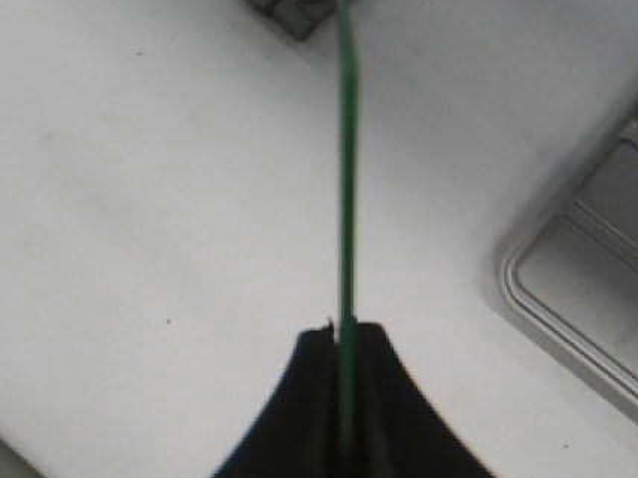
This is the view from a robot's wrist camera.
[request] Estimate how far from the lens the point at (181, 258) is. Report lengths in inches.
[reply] 12.9in
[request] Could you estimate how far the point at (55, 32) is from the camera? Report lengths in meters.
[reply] 0.337m
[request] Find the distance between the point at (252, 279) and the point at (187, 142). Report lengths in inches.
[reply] 2.7in
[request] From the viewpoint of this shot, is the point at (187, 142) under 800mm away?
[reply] Yes
